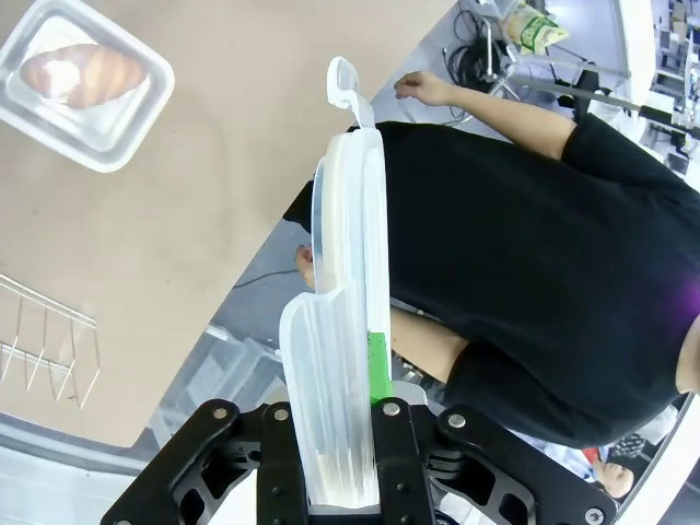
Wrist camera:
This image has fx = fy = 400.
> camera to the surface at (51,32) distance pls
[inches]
10.9 inches
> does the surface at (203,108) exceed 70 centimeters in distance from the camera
no
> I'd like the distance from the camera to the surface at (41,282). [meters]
0.383 meters
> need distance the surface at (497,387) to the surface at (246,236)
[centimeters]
40.6 centimeters
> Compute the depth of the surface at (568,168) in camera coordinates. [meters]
0.506 meters
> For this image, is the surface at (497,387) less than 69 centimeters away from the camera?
yes
